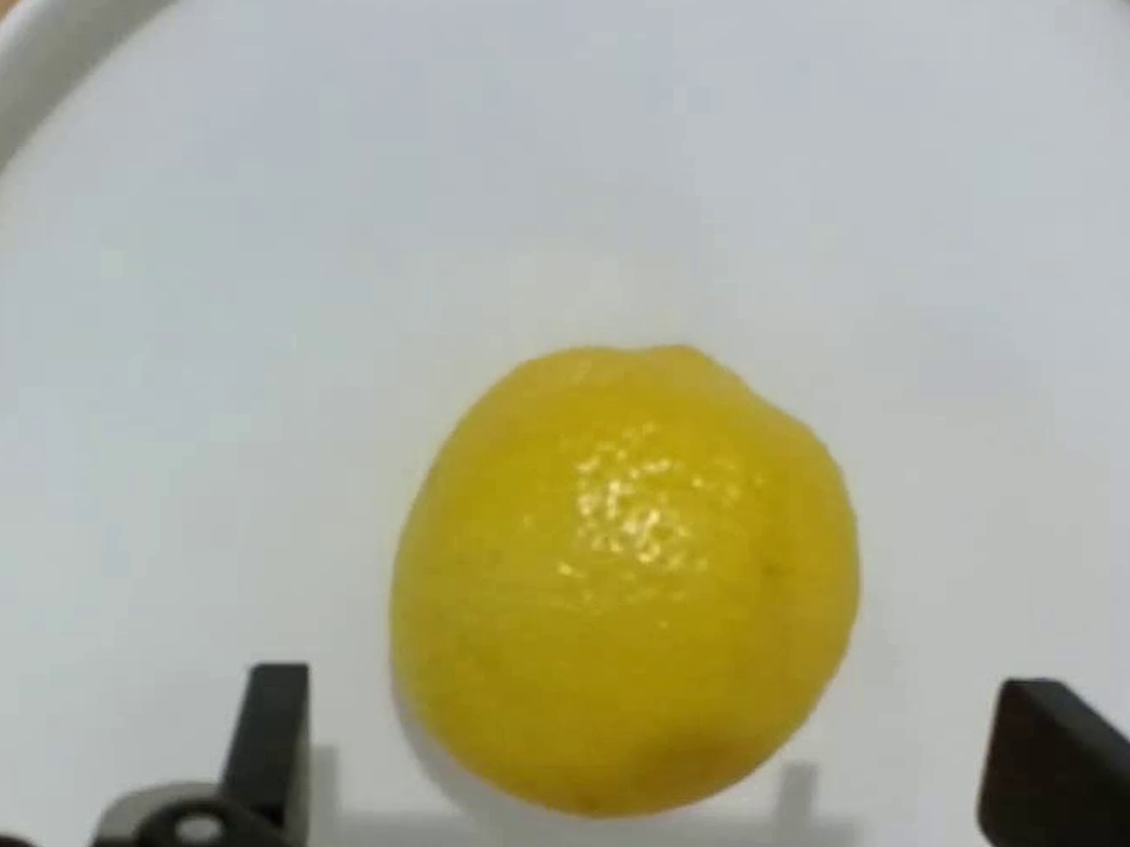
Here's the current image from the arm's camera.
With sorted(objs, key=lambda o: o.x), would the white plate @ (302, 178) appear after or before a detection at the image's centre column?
Before
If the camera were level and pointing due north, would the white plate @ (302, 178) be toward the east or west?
West
